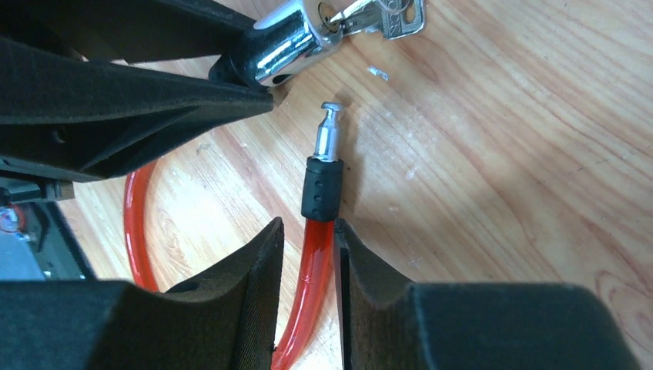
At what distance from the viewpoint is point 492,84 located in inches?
4.20

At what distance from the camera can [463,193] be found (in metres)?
0.12

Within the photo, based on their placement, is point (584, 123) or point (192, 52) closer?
point (584, 123)

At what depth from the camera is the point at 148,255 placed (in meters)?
0.27

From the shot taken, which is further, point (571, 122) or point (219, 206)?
point (219, 206)

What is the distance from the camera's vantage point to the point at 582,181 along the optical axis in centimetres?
9.9

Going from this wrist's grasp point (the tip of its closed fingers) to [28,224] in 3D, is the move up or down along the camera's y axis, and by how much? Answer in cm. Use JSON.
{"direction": "down", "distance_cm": 3.4}

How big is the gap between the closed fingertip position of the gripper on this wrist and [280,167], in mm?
36

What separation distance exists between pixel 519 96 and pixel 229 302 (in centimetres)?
10.2

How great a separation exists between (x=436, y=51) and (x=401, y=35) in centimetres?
1.4

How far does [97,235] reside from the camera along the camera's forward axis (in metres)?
0.32

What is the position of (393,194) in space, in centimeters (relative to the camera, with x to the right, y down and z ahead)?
(2.9, 0.5, 13.4)

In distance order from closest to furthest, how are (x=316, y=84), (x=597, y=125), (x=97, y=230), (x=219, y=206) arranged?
(x=597, y=125) → (x=316, y=84) → (x=219, y=206) → (x=97, y=230)

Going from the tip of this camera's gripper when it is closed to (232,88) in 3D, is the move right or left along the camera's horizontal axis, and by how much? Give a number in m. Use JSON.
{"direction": "left", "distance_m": 0.030}

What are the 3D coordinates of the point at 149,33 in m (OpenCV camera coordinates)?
(-0.067, -0.058, 0.127)

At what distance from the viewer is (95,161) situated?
120mm

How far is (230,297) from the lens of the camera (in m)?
0.06

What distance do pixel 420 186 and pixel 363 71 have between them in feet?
0.17

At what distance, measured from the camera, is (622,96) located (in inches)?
3.54

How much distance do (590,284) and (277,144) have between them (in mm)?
133

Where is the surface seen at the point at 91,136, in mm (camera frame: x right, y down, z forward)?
(-84, -17, 118)

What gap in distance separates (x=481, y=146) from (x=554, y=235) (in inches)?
1.43

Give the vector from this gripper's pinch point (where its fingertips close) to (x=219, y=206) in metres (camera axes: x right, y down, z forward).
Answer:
(-0.058, -0.005, 0.053)

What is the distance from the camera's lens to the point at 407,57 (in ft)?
0.39

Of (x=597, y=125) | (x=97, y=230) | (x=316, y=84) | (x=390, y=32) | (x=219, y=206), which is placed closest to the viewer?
(x=597, y=125)

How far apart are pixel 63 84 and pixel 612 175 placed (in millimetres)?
152

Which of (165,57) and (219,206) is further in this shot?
(219,206)
